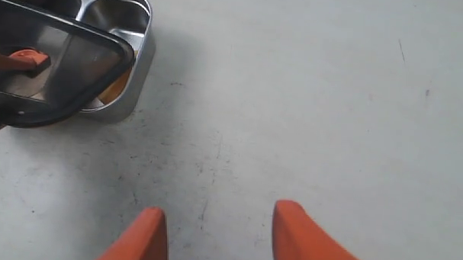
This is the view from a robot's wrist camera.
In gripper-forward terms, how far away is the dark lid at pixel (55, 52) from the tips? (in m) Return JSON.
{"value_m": 0.276}
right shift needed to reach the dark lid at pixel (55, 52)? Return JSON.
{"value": false}
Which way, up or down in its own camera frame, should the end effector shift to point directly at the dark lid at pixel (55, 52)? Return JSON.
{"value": "up"}
